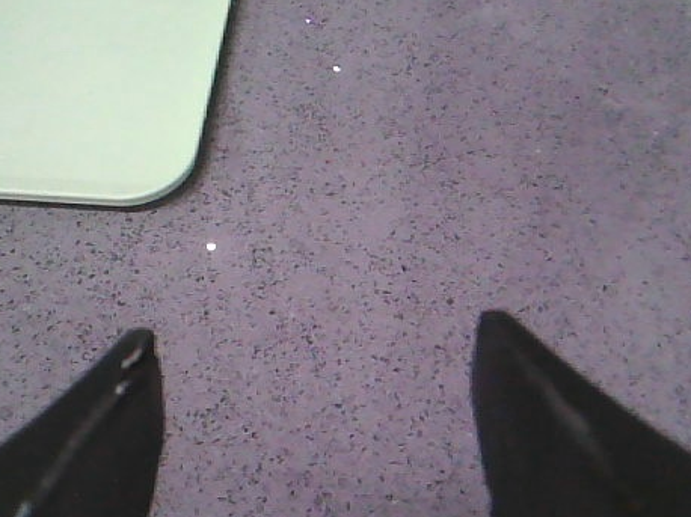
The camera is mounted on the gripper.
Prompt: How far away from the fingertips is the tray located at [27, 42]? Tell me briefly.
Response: Measured at the fingertips, my distance to the tray located at [27, 42] is 15.6 in.

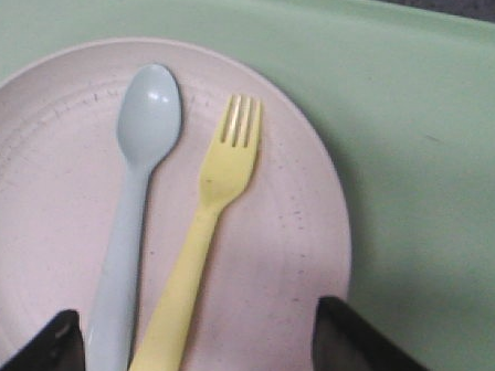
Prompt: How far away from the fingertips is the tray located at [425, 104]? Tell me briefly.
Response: Measured at the fingertips, my distance to the tray located at [425, 104] is 8.2 in.

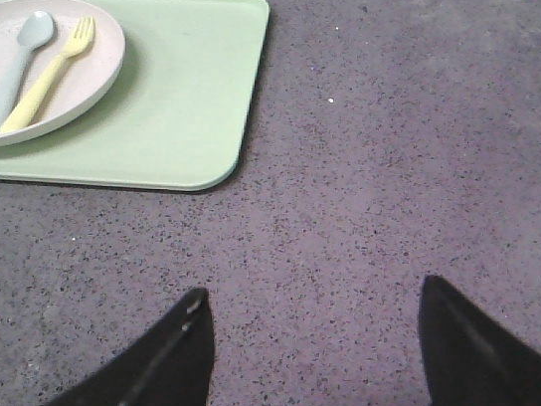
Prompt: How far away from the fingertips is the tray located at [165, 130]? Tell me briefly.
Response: Measured at the fingertips, my distance to the tray located at [165, 130] is 13.1 in.

